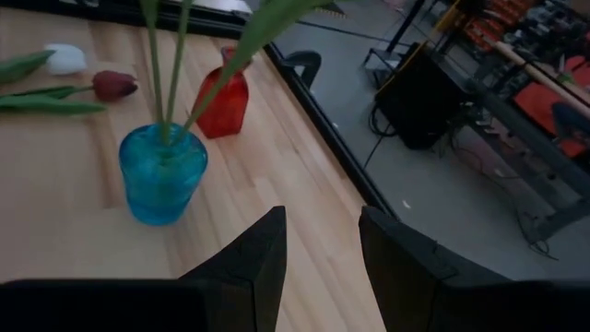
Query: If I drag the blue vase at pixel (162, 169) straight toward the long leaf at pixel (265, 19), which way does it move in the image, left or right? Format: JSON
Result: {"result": "right"}
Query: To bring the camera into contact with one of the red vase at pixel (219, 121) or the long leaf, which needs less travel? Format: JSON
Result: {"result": "the long leaf"}
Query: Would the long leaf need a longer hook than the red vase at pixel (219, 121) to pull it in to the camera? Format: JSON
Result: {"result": "no"}
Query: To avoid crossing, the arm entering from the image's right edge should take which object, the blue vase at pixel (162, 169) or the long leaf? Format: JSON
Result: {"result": "the long leaf"}
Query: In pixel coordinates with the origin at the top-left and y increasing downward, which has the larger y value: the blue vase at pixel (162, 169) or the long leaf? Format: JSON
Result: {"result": "the blue vase"}
